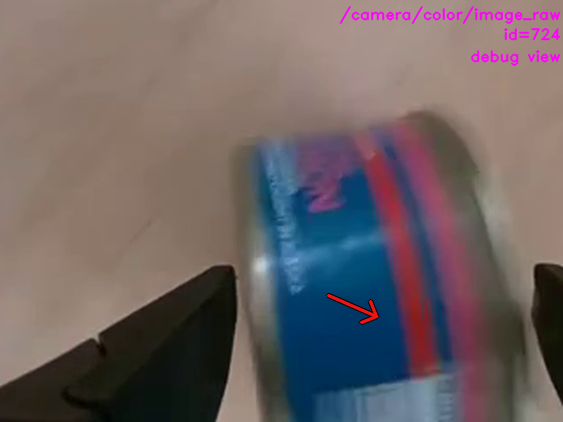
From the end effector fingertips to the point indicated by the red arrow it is 0.010 m.
